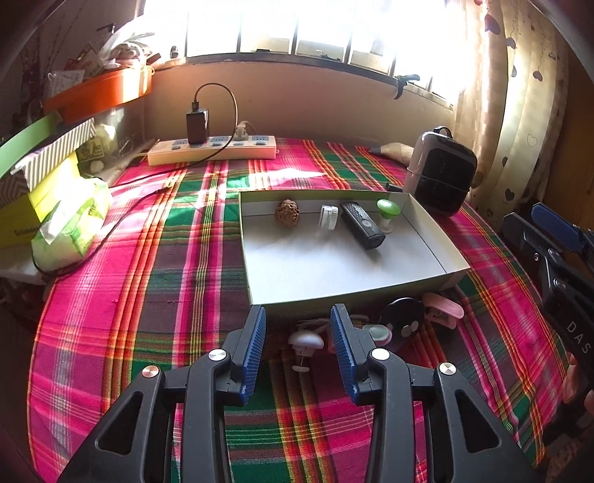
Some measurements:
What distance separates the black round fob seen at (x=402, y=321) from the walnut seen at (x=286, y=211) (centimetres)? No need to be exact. 16 cm
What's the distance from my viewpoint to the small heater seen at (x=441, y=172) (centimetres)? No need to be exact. 28 cm
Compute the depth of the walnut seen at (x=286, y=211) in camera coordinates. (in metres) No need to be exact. 0.24 m
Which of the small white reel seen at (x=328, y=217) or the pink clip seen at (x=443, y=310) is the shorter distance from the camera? The pink clip
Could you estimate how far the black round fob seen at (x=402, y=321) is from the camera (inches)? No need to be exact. 7 in
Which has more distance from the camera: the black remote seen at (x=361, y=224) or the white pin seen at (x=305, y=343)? The black remote
